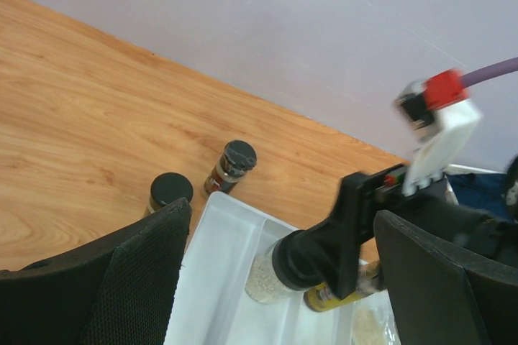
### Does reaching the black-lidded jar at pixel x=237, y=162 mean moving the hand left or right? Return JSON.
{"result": "left"}

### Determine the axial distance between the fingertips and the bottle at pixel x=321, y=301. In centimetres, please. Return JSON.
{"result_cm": 5.0}

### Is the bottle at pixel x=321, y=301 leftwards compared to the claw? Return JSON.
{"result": false}

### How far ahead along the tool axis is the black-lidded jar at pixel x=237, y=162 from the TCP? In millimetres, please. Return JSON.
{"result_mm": 158}

